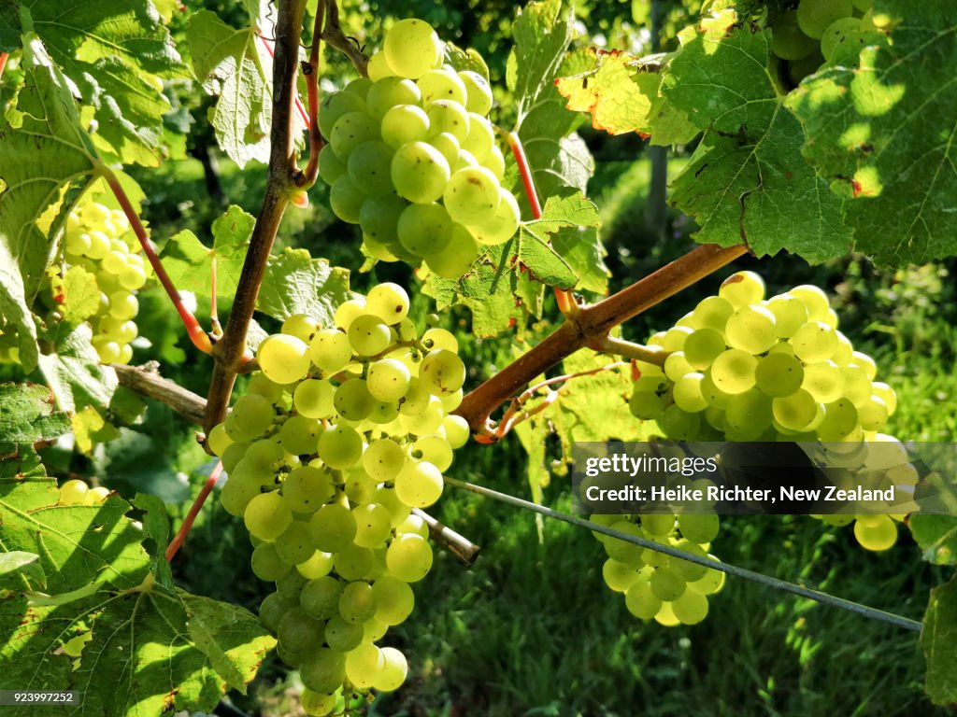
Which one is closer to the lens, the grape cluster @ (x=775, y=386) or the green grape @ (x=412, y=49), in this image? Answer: green grape
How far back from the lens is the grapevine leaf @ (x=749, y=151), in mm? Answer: 321
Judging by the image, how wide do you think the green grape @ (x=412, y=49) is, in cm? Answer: 1.5
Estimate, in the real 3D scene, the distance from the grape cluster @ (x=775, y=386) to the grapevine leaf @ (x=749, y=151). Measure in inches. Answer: 2.9
